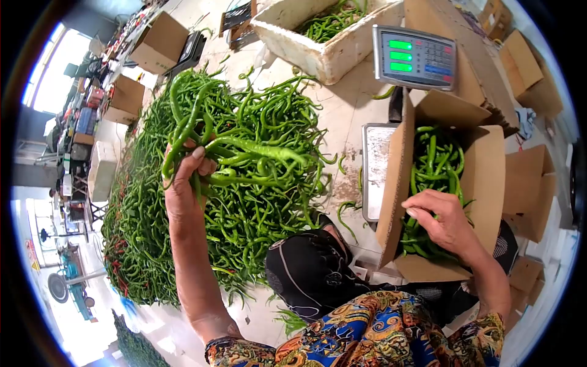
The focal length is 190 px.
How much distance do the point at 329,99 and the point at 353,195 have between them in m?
0.398

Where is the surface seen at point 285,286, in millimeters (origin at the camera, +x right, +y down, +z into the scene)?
(-22, 161, 268)

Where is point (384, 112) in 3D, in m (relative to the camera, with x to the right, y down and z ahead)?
(0.342, -0.293, 0.656)

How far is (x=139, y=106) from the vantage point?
37.59 inches

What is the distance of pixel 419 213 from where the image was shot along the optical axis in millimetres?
241

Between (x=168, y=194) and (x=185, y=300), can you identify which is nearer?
(x=168, y=194)

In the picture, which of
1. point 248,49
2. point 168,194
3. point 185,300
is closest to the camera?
point 168,194

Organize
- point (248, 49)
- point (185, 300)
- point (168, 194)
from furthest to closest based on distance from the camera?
point (248, 49)
point (185, 300)
point (168, 194)

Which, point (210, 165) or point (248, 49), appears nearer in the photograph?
point (210, 165)

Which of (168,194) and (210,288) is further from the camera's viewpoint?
(210,288)

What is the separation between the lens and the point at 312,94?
71.5cm

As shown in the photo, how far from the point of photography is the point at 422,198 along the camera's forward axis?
23.0cm

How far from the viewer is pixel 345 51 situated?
0.527 metres

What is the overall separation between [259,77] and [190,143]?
720 millimetres

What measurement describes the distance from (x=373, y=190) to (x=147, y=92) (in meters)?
1.732

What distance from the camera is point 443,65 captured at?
290 millimetres

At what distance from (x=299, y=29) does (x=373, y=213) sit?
90.5 cm

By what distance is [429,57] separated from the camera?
0.969ft

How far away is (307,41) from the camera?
1.556ft

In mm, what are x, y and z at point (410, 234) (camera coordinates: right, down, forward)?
(255, 113, 364)

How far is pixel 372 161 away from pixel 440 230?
397 millimetres

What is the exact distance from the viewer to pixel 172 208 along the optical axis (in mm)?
213

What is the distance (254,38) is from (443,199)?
117.4 centimetres
